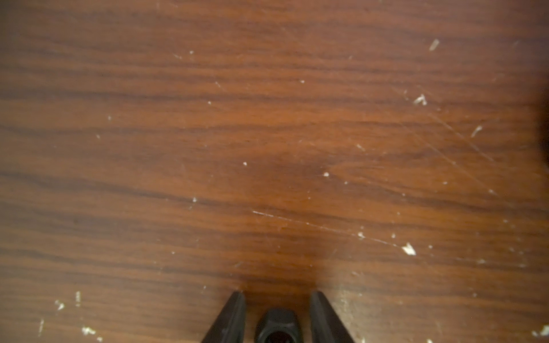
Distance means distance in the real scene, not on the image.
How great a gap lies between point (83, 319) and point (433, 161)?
18.8 centimetres

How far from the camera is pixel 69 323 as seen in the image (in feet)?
0.317

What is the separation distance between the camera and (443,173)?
0.093 meters

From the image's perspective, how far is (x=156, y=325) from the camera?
9.6cm

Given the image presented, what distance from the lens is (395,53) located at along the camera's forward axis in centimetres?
9.0

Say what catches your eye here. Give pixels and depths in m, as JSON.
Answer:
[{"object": "black nut", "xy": [278, 327], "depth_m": 0.082}, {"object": "desktop", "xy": [267, 133], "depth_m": 0.092}]

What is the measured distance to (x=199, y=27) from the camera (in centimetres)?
9.0

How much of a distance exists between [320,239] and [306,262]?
0.012 m

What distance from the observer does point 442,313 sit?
3.77 inches

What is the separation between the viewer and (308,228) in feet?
0.307

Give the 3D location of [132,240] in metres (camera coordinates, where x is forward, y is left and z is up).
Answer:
(0.094, 0.070, -0.025)

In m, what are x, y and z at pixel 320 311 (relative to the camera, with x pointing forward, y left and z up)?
(0.078, -0.018, -0.047)

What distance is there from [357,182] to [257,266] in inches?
2.43

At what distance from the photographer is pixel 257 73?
91 mm
